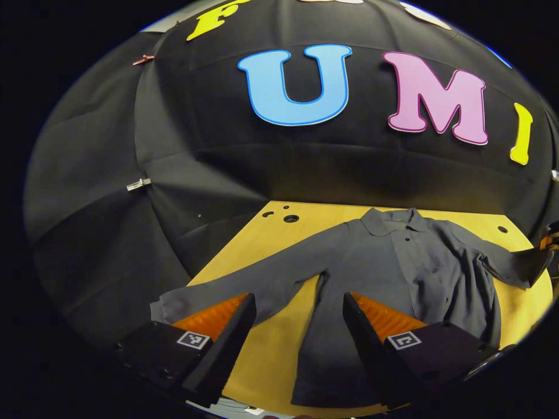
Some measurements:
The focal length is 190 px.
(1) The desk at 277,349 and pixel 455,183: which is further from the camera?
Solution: pixel 455,183
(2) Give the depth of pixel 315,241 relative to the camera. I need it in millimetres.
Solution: 474 mm
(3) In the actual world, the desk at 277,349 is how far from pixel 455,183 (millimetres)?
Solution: 709 mm
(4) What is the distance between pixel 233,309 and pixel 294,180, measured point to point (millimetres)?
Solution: 576 mm
